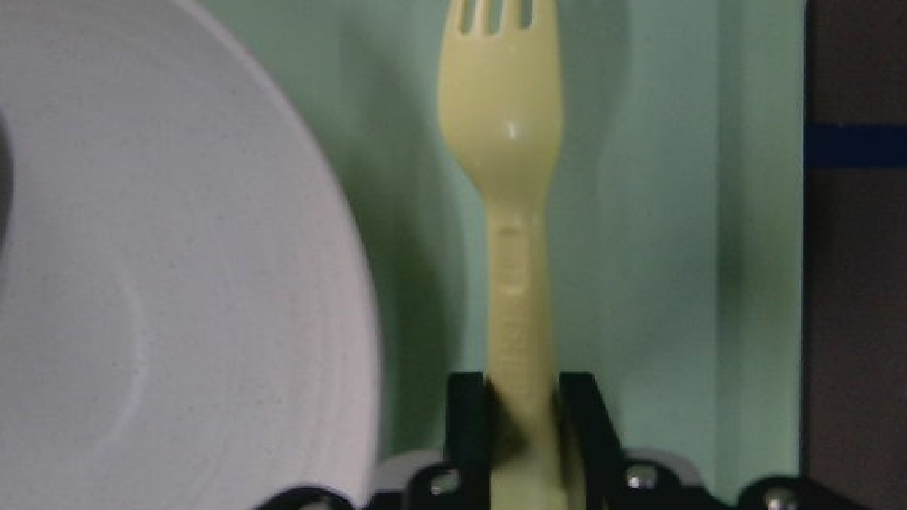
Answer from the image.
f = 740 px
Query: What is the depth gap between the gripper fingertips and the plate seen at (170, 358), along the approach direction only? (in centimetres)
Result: 1.3 centimetres
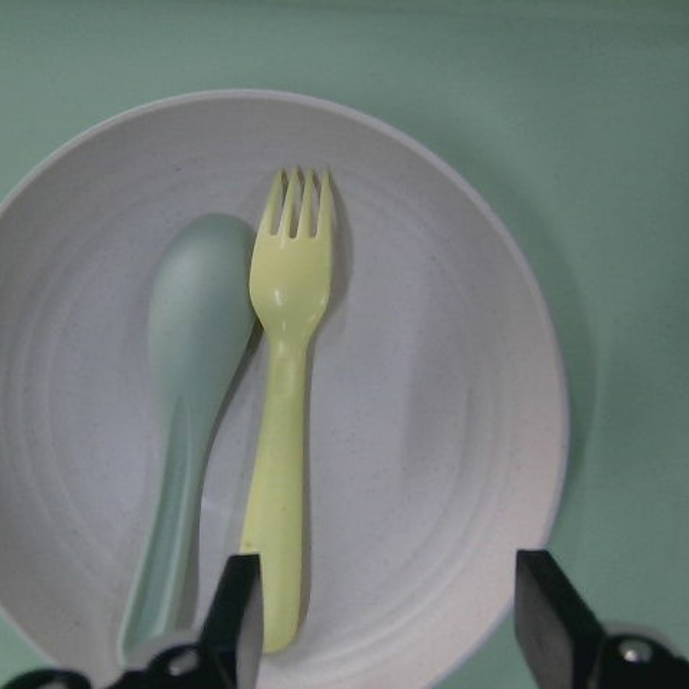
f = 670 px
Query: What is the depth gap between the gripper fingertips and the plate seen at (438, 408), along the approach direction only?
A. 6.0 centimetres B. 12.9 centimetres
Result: A
